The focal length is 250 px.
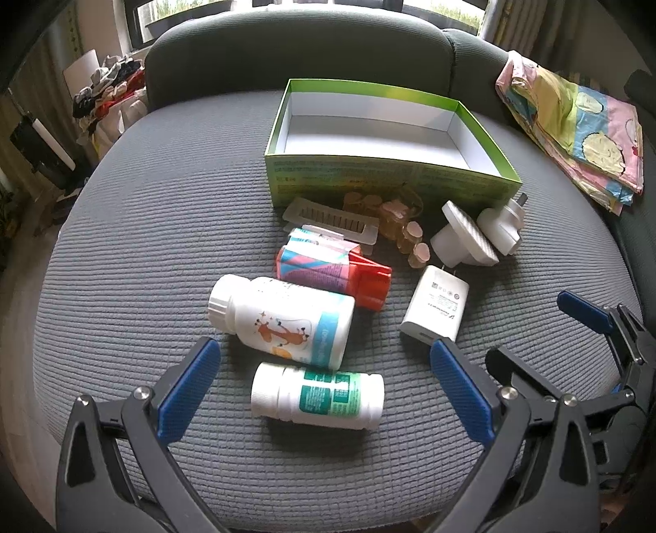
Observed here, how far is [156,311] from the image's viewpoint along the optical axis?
18.5 cm

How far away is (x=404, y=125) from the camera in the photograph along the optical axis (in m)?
0.353

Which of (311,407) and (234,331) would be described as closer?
(311,407)

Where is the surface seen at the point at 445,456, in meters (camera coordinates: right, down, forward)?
(0.091, 0.148, 0.139)

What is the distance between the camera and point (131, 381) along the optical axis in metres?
0.150

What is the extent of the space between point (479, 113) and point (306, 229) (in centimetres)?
60.4

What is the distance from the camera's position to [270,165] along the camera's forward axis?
0.203 metres

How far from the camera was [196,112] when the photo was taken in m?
0.358

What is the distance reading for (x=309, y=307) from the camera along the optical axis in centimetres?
14.7

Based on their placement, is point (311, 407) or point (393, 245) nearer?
point (311, 407)

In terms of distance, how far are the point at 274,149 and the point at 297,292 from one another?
152 mm

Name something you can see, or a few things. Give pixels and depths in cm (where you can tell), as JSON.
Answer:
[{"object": "white USB charger", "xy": [436, 304], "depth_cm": 18.1}, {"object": "patterned cloth", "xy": [574, 127]}, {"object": "clear blister tray", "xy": [330, 219]}, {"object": "green box", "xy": [390, 181], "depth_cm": 22.1}, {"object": "red cap", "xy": [373, 283], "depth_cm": 17.2}, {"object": "green label", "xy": [318, 396], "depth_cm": 13.2}]

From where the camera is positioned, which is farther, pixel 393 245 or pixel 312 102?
pixel 312 102

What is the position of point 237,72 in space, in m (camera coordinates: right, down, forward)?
(-0.204, -0.435, 0.404)

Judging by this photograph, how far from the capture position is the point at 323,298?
15.3 centimetres

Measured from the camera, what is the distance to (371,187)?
0.229 metres

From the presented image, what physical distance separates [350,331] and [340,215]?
0.100 m

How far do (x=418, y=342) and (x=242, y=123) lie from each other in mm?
392
